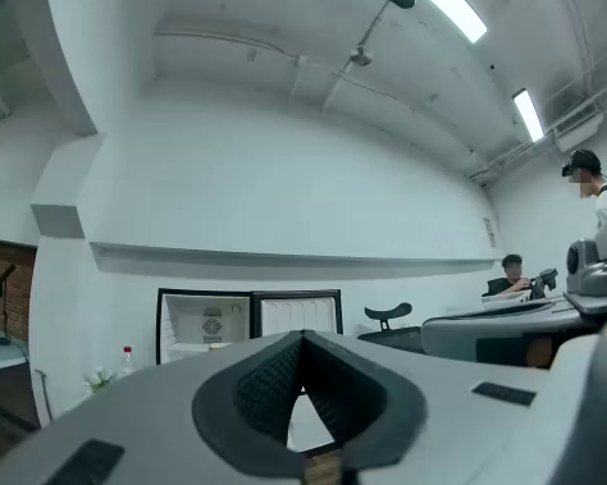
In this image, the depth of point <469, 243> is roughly 83.6 in.
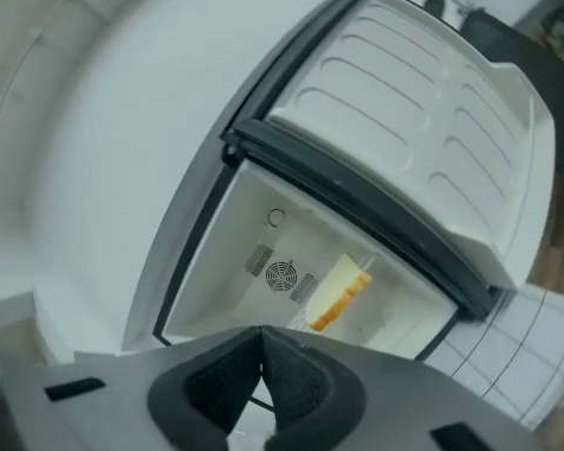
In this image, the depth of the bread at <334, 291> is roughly 10.6 in.
